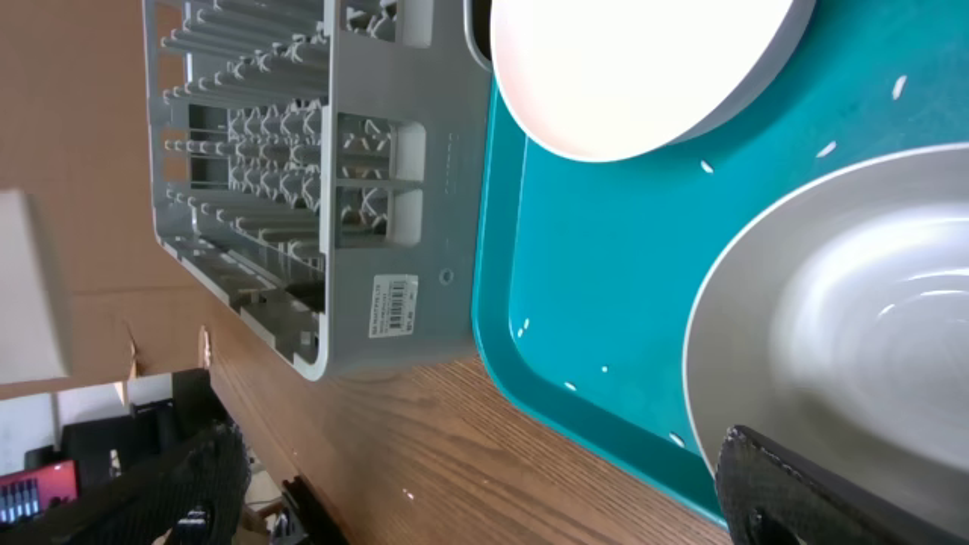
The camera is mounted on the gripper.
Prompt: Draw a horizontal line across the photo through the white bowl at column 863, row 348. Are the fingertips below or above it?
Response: below

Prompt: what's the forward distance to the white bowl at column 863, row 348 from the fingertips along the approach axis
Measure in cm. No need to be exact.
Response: 6

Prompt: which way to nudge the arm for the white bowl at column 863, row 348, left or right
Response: right

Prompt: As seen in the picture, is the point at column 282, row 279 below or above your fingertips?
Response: above

